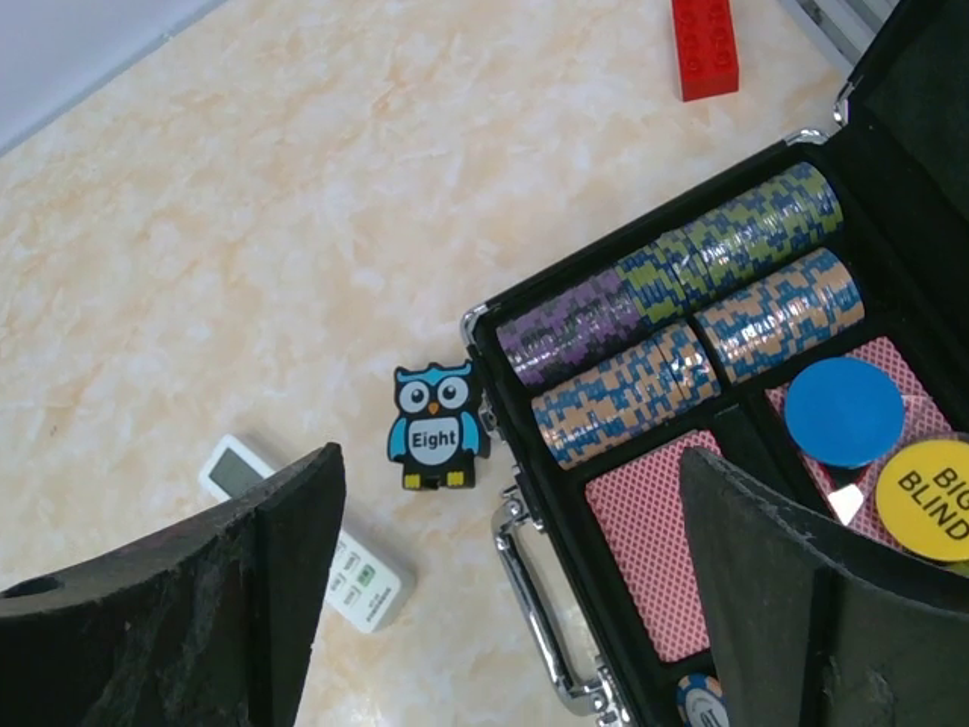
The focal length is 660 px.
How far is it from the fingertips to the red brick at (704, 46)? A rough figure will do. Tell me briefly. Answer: About 318 mm.
